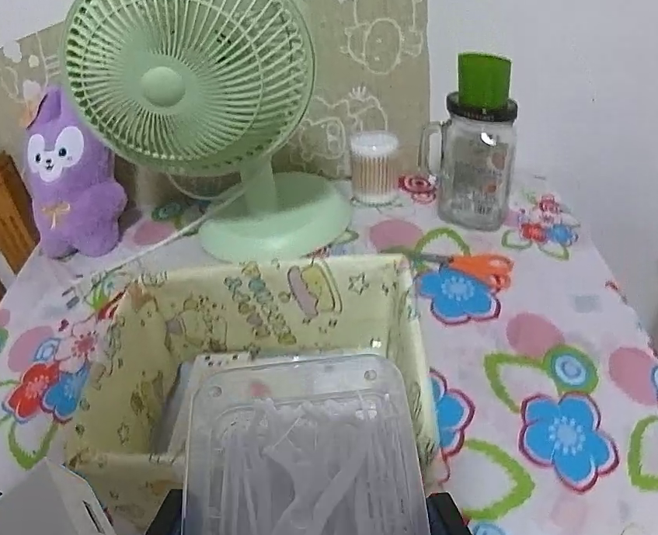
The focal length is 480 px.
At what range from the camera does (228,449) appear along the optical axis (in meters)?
0.120

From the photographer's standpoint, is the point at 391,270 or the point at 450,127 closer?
the point at 391,270

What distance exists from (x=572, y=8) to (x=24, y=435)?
767mm

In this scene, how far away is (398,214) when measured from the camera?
1.818ft

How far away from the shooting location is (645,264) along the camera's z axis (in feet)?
2.394

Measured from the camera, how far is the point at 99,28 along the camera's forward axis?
0.309 metres

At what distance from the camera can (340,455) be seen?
0.371ft

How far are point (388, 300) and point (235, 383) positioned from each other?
8.37 inches

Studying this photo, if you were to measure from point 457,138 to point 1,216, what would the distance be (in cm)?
61.4

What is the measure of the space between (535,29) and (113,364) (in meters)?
0.590

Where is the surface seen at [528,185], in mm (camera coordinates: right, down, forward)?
(266, -122, 603)

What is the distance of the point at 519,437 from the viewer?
31.2 centimetres

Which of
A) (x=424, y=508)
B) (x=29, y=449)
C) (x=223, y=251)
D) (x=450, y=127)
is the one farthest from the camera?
(x=223, y=251)

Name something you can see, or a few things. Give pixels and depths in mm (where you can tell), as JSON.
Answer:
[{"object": "tabletop", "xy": [585, 346], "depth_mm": 376}, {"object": "clear floss box", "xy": [305, 525]}]

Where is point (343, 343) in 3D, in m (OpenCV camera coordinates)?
(0.011, 0.058, 0.362)

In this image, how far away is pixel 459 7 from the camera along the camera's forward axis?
0.504m

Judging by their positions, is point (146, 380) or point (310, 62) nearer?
point (146, 380)

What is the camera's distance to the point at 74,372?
40.2cm
